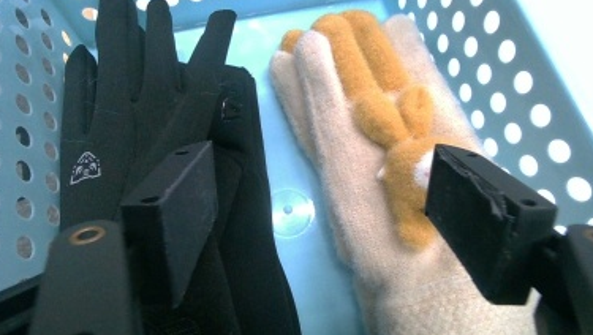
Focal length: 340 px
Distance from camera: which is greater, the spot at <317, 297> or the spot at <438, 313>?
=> spot at <317, 297>
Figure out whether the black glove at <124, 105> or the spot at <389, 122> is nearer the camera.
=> spot at <389, 122>
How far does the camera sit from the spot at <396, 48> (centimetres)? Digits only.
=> 18.1
